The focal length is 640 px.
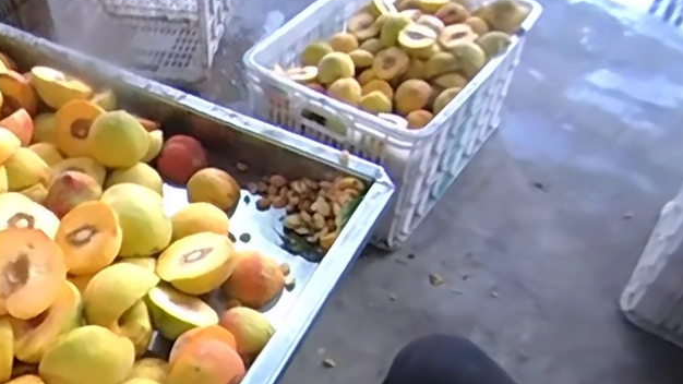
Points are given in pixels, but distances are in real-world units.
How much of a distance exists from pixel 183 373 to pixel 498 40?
3.057 ft

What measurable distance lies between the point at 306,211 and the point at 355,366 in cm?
43.3

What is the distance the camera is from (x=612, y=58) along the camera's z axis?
1839mm

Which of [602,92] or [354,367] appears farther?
[602,92]

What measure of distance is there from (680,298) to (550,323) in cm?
19.2

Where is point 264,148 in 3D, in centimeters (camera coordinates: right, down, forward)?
(-8.4, -4.6, 68.7)

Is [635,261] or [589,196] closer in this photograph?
[635,261]

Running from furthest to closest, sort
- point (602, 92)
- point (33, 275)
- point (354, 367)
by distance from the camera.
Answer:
point (602, 92), point (354, 367), point (33, 275)

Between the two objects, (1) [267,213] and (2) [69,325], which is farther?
(1) [267,213]

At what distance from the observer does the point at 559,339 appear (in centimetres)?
108.9

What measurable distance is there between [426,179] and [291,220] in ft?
1.843

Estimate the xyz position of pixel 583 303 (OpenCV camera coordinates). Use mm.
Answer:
(417, 197, 1157)

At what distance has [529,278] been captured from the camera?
118.2 cm

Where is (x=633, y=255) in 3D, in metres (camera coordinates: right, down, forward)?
(0.533, 0.120, 1.240)

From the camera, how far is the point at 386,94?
1127mm

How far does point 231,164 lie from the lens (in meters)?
0.726

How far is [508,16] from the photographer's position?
130.4 cm

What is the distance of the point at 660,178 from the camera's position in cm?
141.3

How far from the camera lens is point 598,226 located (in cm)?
130.0

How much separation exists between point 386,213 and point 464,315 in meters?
0.219

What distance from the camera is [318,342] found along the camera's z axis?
1023 mm

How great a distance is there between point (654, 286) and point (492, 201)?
353 mm

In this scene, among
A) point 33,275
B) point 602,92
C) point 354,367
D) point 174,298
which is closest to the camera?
point 33,275
